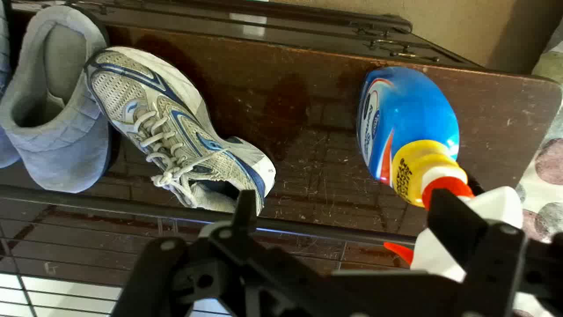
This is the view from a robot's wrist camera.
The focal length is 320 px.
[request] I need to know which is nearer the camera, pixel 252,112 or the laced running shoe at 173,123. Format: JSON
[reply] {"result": "laced running shoe at 173,123"}
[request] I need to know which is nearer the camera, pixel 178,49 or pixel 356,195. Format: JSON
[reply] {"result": "pixel 178,49"}
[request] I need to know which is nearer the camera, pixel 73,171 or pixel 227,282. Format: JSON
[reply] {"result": "pixel 227,282"}
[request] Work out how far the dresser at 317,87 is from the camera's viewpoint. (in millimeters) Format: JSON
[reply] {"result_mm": 416}
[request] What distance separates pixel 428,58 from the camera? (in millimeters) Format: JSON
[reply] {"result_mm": 429}
